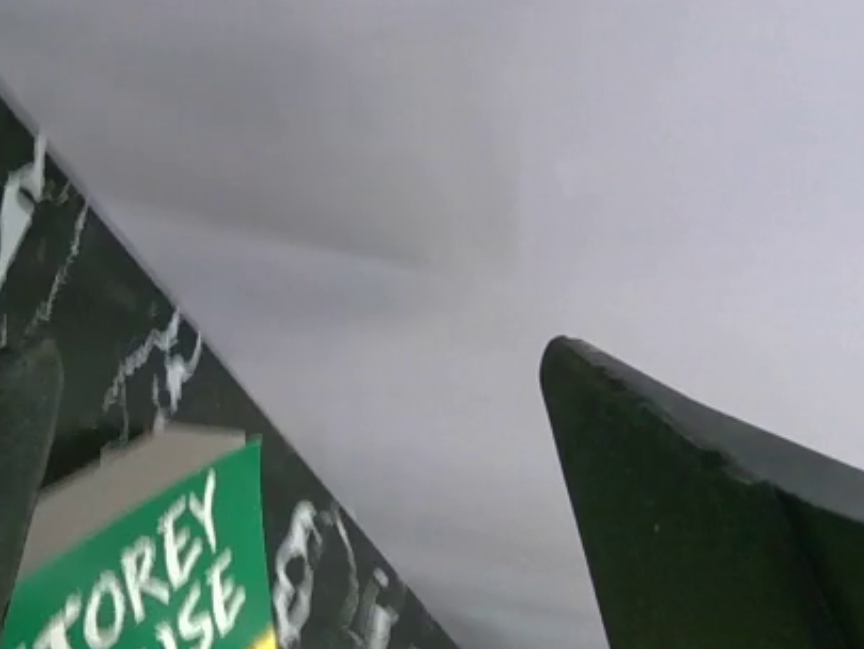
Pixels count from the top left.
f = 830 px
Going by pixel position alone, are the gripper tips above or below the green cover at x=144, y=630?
above

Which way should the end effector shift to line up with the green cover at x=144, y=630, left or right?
left

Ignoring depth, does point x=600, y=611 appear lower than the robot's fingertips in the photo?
yes

